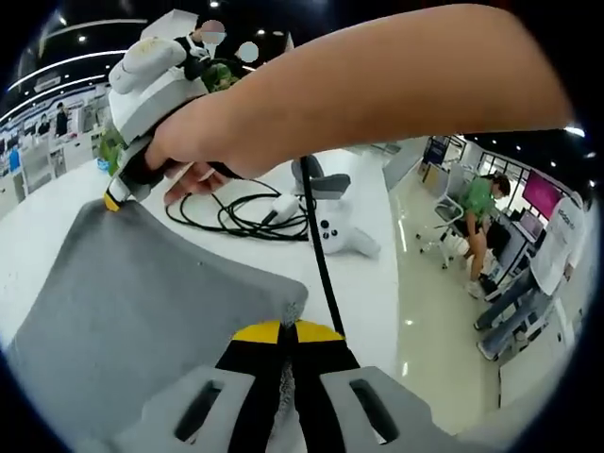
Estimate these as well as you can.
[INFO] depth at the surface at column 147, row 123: 9 centimetres.
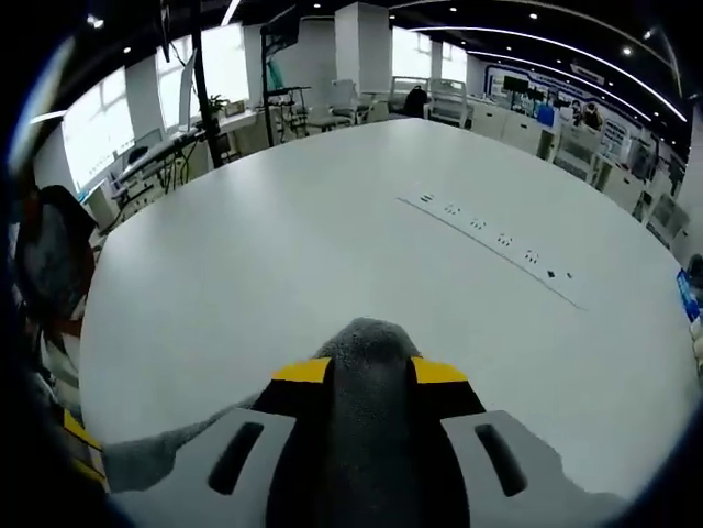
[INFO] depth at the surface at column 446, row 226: 27 centimetres.
